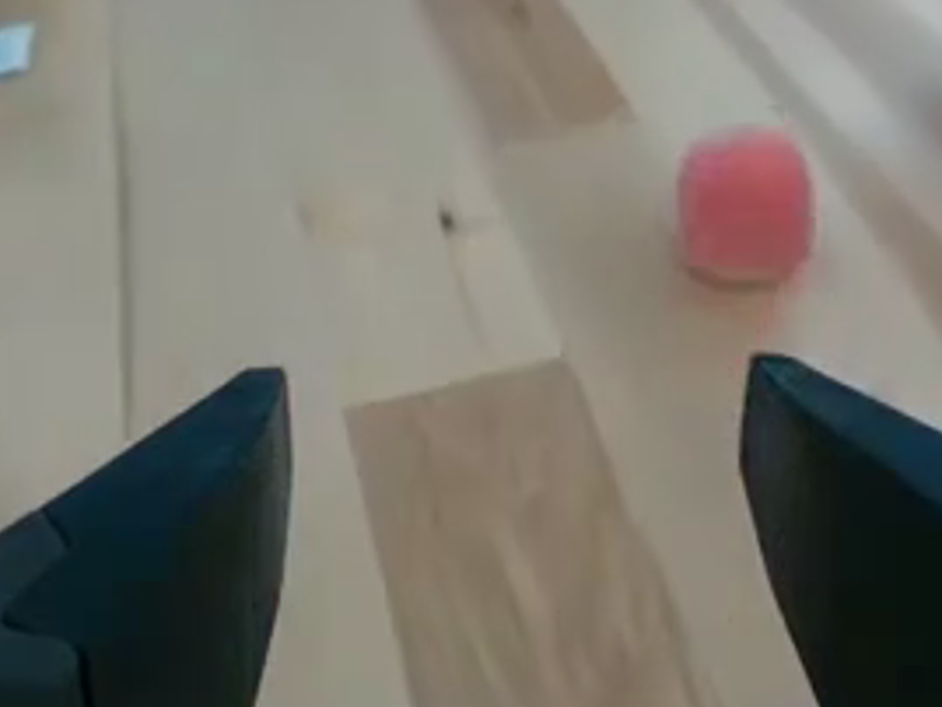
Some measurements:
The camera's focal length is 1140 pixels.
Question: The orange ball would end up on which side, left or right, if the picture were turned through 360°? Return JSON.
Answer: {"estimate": "right"}

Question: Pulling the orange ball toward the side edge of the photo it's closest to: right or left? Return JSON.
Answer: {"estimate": "right"}

